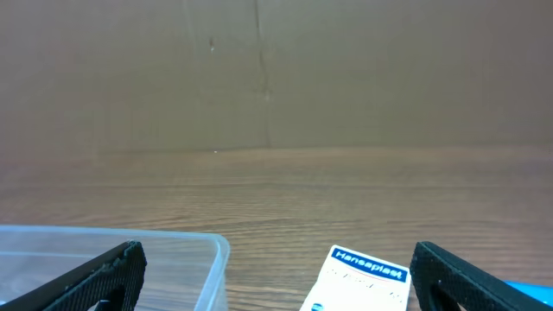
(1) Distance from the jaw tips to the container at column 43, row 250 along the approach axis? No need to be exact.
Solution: 14 cm
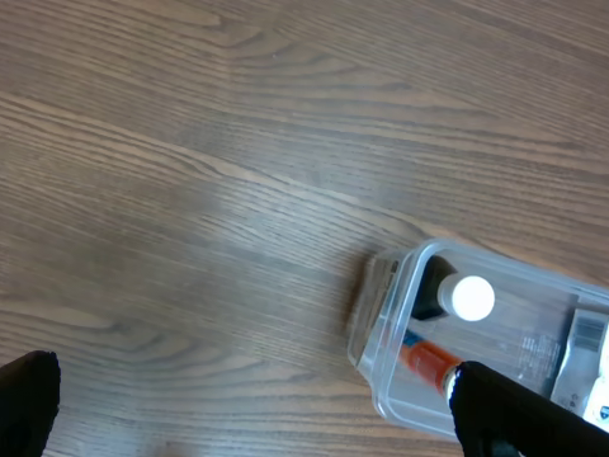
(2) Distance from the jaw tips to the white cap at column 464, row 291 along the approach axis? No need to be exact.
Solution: 15 cm
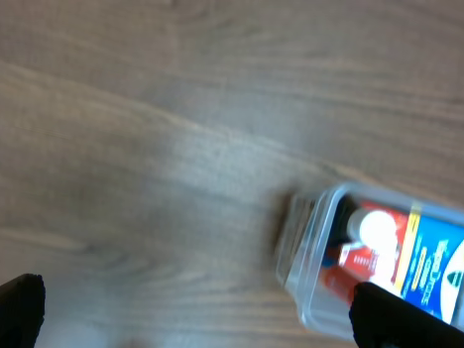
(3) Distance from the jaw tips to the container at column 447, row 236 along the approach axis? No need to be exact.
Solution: 22 cm
